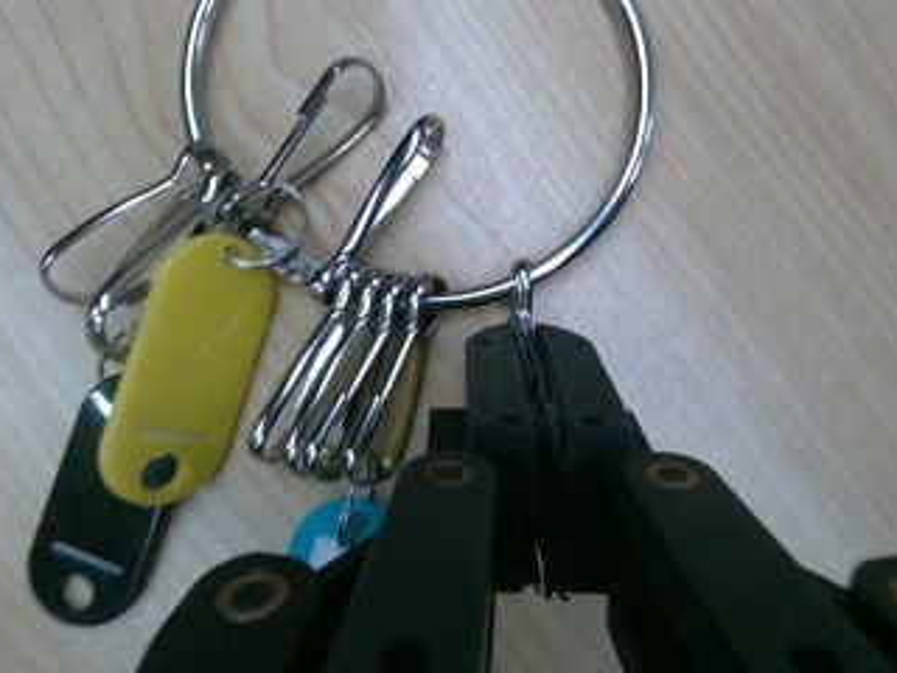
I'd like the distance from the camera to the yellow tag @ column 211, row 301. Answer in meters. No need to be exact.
0.10

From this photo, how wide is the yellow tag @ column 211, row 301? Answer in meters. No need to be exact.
0.02

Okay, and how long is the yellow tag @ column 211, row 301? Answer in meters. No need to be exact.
0.05

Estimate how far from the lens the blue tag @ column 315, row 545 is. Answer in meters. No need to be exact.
0.11

